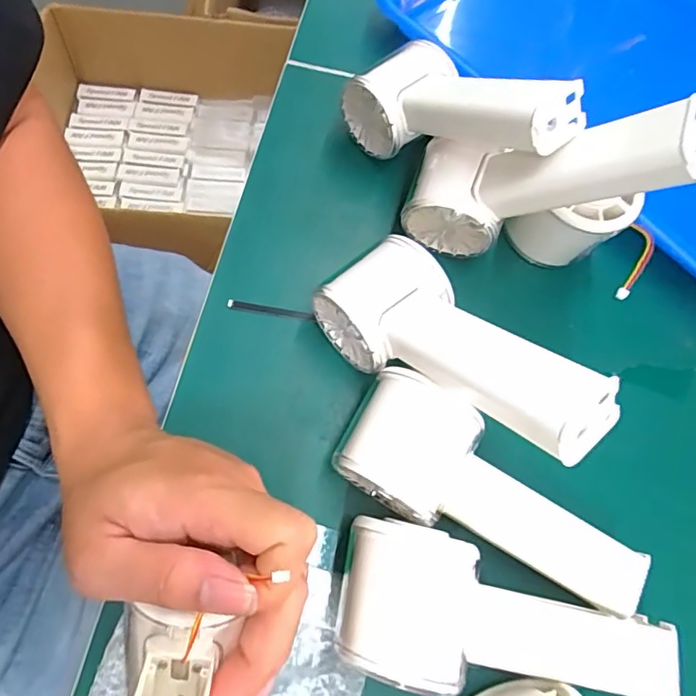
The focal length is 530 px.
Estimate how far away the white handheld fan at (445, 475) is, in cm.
26.8
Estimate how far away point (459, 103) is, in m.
0.288
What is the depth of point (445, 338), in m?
0.233
